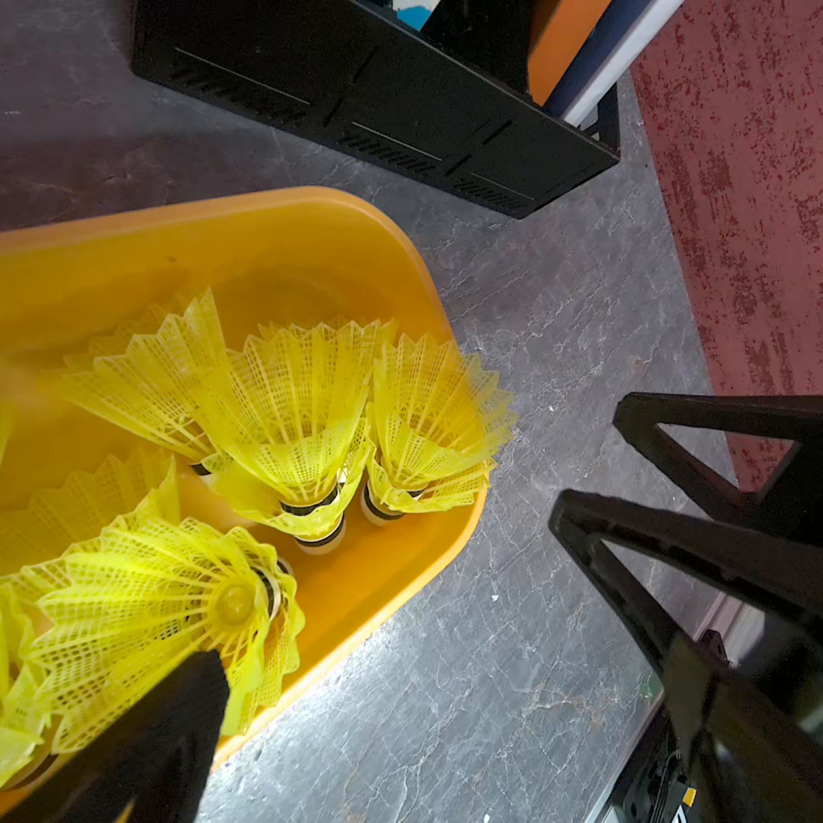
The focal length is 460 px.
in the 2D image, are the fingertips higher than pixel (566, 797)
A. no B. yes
B

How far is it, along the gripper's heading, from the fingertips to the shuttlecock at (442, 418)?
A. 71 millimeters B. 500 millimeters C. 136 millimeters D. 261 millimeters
C

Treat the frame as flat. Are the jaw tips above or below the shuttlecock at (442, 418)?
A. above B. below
B

